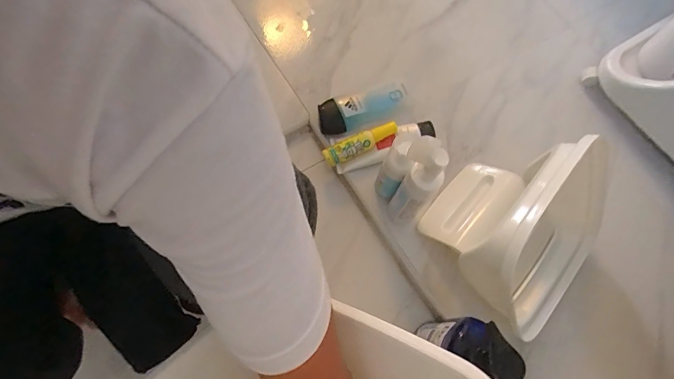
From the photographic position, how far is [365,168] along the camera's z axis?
63.6 cm

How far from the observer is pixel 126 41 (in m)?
0.12

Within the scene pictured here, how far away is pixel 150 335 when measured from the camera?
336 mm

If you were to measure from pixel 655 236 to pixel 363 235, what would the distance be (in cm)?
51.4

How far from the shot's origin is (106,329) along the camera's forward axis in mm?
334

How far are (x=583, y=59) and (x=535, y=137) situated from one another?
23.6 cm

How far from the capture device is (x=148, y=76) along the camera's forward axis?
0.12m

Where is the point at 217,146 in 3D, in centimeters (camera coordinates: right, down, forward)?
(-4.7, -1.7, 14.8)

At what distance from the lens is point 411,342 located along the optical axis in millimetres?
271

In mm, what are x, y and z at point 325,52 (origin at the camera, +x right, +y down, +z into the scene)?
(-22, -272, 740)

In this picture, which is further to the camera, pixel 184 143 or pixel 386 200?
pixel 386 200

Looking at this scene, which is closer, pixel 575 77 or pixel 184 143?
pixel 184 143

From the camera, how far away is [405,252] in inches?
23.59

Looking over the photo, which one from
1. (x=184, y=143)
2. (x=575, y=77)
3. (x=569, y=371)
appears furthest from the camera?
(x=575, y=77)

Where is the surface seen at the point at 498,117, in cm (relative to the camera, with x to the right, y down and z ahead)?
(31.1, -14.0, 71.7)

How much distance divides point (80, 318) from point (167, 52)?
31.7 centimetres

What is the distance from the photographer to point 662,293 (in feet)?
2.14

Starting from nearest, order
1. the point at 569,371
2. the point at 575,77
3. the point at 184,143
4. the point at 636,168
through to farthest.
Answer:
the point at 184,143 < the point at 569,371 < the point at 636,168 < the point at 575,77

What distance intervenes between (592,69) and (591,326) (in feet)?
1.52

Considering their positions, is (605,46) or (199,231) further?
(605,46)

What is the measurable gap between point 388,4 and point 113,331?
0.74 meters

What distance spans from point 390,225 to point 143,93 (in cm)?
52.0

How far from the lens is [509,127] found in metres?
0.71
